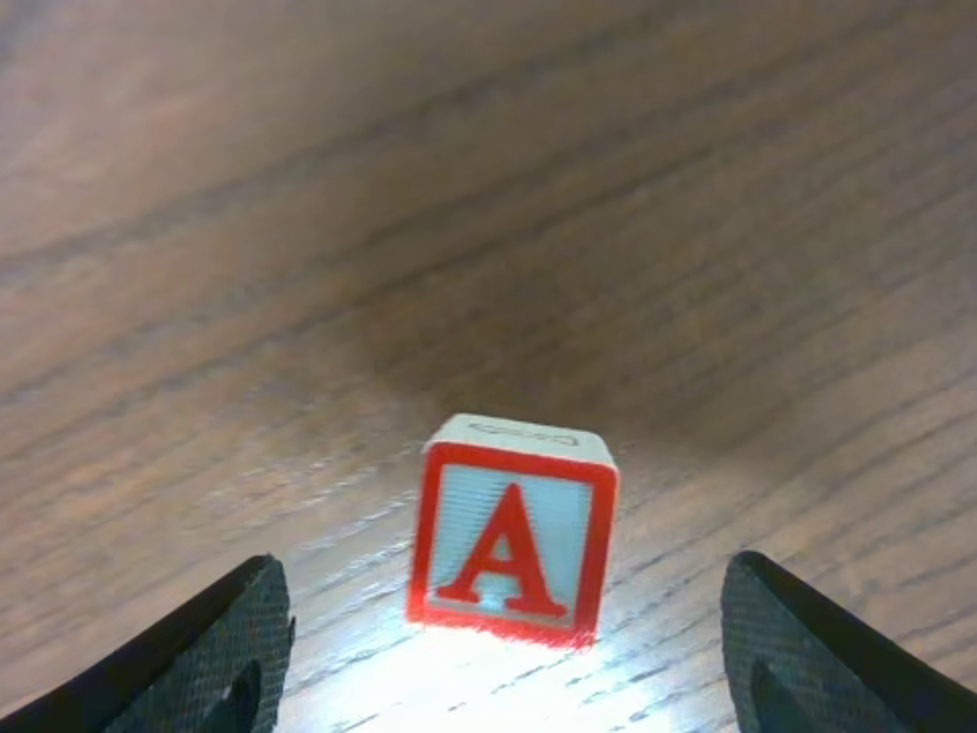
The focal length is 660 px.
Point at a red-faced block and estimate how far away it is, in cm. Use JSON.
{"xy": [520, 479], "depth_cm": 9.6}
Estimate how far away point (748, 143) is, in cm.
12.3
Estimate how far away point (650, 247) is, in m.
0.12
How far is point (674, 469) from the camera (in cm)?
12.7
